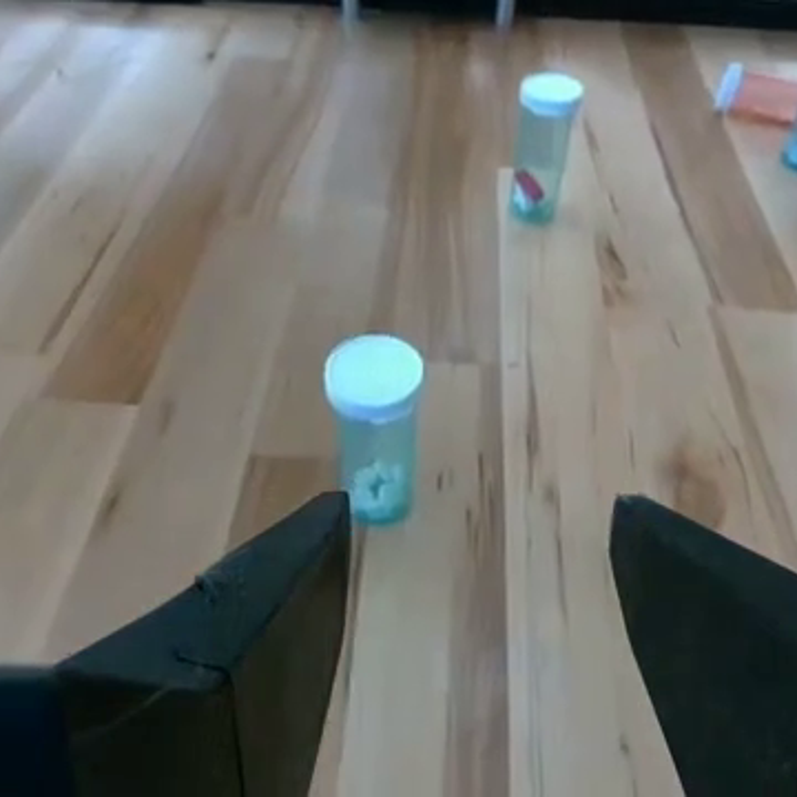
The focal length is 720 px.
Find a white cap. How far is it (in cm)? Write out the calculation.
Location: (373, 375)
Edge pixels: (324, 378), (421, 378)
Size in the image = 421 − 324 = 97 px
Real size ≈ 2.6 cm
Depth = focal length × real size / size in the image = 720 × 2.6 / 97 = 19.3 cm
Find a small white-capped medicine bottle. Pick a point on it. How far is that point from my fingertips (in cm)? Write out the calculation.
Where the fingertips would meet: pixel (496, 530), depth ≈ 11.0 cm
Small white-capped medicine bottle: pixel (550, 91), depth ≈ 29.9 cm
Ahead = object depth − fingertip depth = 29.9 − 11.0 = 18.9 cm
Right of the fingertips ≈ 4.0 cm
Down from the fingertips ≈ -15.0 cm
Distance = √(ahead² + right² + down²) = √(18.9² + 4.0² + (-15.0)²) = 24.5 cm
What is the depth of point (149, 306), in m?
0.295
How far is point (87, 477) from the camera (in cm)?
23.9
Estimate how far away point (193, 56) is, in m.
0.448
